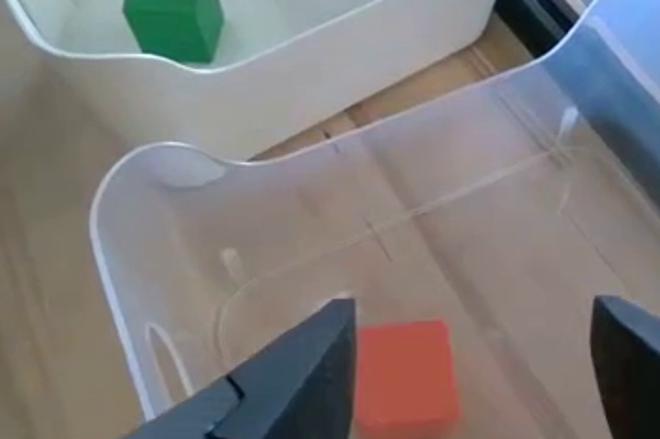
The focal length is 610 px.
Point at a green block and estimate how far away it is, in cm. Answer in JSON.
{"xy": [172, 0], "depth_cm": 26.1}
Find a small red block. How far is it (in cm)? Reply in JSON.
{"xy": [404, 393], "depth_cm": 17.8}
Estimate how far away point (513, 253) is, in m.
0.244
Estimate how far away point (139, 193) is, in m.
0.162
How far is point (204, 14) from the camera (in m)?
0.273
